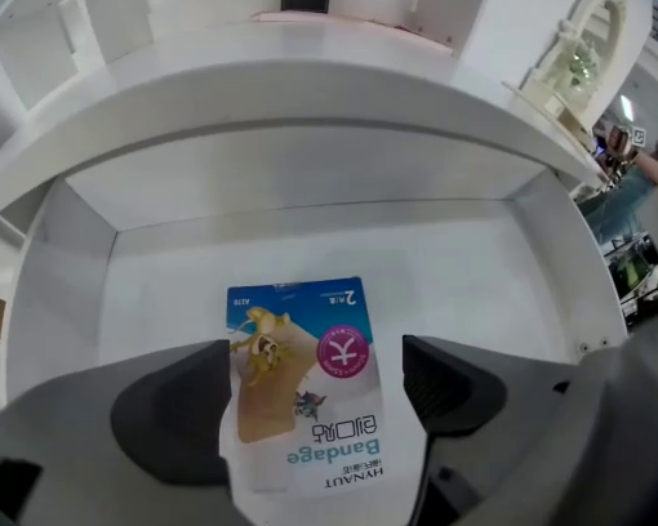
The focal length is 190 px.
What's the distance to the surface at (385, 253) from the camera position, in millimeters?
Approximately 164mm
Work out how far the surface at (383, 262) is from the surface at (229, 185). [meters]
Approximately 0.137m
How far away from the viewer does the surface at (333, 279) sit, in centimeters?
Approximately 14.8cm
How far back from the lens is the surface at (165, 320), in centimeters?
Approximately 11.8cm
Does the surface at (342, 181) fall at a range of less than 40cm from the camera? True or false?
True
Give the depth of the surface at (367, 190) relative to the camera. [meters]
Approximately 0.166m
